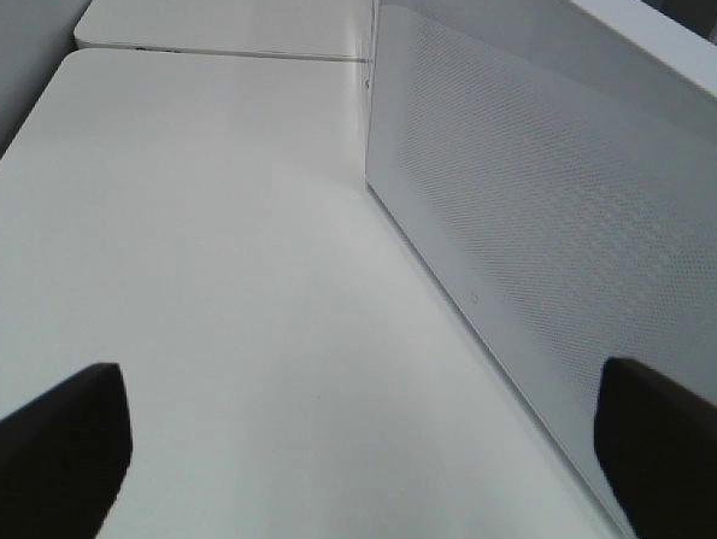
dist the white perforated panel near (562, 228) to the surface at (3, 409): 37 cm
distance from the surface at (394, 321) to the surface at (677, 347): 22 cm
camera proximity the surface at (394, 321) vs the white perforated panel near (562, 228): the white perforated panel near (562, 228)
